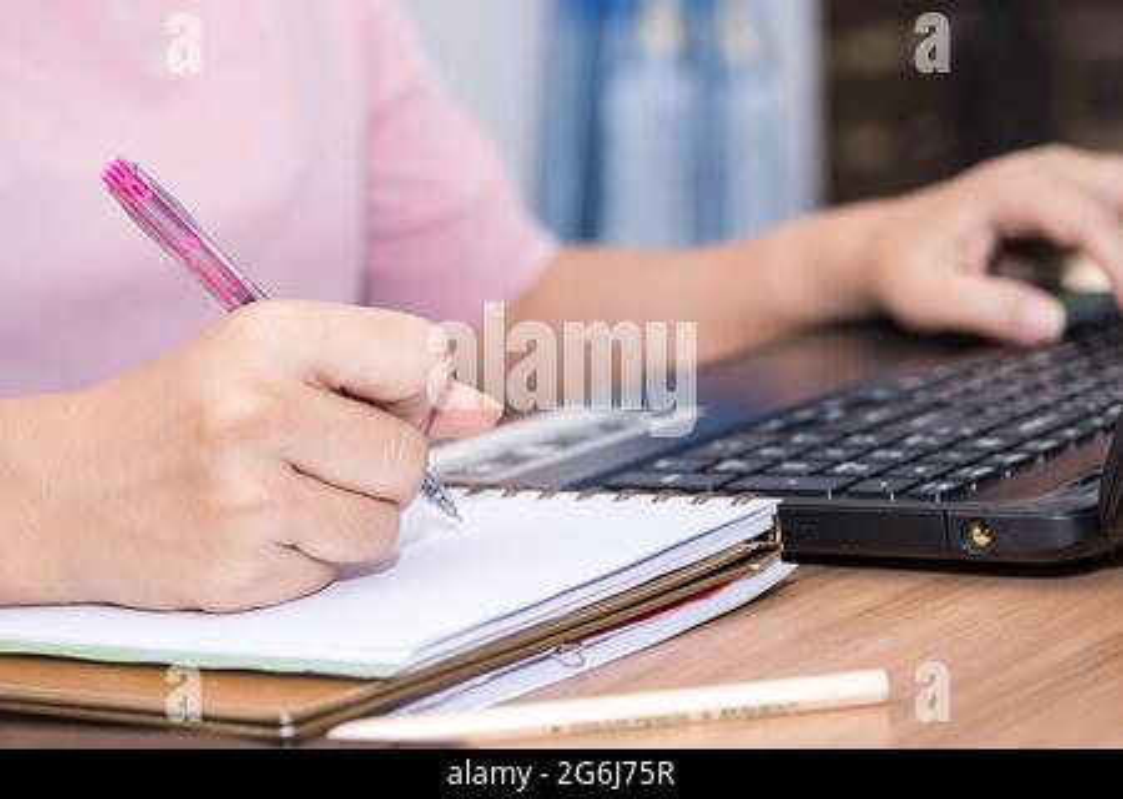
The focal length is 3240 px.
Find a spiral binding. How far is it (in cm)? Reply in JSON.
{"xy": [620, 498], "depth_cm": 104.5}
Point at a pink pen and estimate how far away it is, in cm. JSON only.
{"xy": [205, 263], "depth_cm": 97.8}
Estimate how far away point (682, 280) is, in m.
1.52
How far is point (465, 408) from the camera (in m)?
0.97
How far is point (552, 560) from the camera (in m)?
0.97
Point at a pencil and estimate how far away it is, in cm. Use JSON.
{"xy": [625, 710], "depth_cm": 87.9}
